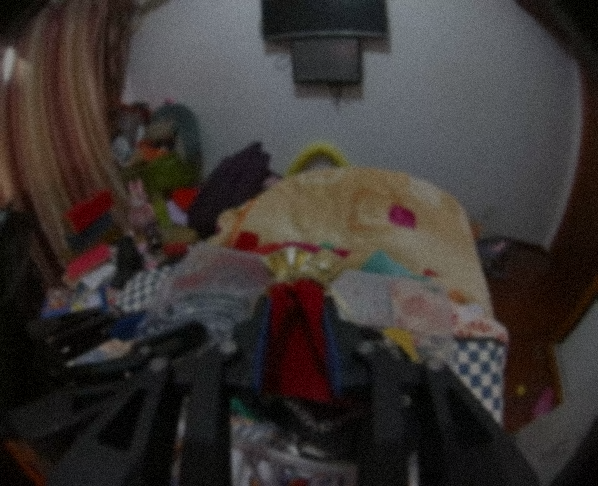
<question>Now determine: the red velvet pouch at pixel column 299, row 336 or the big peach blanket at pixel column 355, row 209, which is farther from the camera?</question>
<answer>the big peach blanket</answer>
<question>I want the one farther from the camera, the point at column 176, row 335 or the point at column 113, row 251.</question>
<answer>the point at column 113, row 251</answer>
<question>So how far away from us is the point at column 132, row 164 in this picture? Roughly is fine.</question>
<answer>about 1.22 m</answer>
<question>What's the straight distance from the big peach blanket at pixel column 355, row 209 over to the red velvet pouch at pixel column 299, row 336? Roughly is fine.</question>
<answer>about 0.59 m</answer>
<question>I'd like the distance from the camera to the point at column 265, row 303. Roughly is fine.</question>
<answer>about 0.11 m</answer>
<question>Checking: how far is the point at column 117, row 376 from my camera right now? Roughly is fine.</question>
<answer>about 0.07 m</answer>
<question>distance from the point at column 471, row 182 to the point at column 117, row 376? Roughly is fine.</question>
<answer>about 1.77 m</answer>
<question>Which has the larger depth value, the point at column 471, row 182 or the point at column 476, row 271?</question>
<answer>the point at column 471, row 182</answer>
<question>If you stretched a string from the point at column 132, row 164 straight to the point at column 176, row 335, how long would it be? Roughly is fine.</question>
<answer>about 1.61 m</answer>
